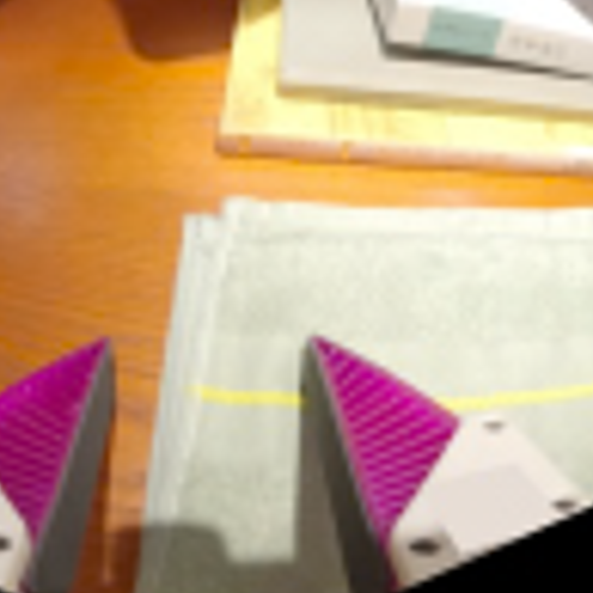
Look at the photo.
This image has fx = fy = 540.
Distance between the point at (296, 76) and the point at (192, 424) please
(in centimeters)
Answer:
Roughly 18.7 centimetres.
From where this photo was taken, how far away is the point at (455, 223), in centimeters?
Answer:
Approximately 25.4 centimetres.
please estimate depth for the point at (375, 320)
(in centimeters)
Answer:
Roughly 22.6 centimetres.
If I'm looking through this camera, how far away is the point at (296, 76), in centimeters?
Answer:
27.2 centimetres.
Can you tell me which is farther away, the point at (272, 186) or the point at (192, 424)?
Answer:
The point at (272, 186) is more distant.
